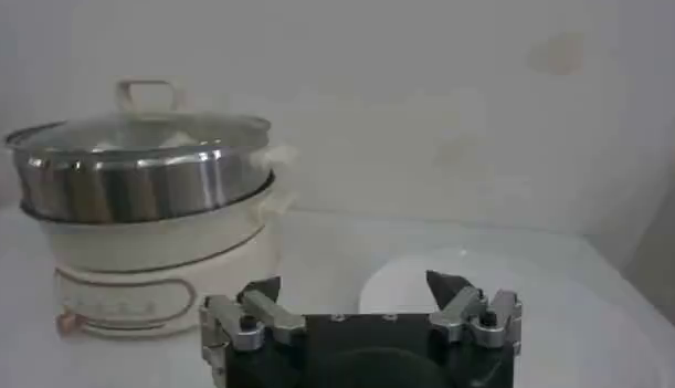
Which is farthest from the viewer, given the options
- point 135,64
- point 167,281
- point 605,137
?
point 135,64

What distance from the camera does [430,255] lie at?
1.821 ft

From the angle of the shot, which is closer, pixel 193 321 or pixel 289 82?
pixel 193 321

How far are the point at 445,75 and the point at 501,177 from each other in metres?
0.211

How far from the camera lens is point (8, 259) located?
58.5cm

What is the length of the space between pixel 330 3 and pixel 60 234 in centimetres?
52.9

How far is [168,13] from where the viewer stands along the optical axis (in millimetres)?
691

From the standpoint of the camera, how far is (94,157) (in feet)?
1.117

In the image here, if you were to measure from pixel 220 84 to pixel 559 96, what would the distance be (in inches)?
24.53

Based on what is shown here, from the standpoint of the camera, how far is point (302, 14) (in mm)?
643

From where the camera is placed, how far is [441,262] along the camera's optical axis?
1.790ft

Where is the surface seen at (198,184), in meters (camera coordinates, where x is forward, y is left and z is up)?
(0.368, 0.142, 0.010)

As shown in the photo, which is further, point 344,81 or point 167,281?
point 344,81

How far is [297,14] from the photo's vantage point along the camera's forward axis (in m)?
0.645

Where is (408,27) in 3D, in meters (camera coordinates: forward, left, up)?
(0.609, -0.120, 0.283)

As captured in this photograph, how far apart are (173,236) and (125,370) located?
0.496 feet

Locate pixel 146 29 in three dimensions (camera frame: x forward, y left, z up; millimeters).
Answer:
(710, 380, 326)

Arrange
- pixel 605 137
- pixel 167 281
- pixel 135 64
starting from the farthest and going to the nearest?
pixel 135 64 → pixel 605 137 → pixel 167 281

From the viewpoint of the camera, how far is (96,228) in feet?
1.154

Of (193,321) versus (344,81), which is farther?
(344,81)

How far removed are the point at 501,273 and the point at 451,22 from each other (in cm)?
40.9

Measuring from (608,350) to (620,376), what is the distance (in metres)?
0.033

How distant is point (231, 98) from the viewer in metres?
0.729
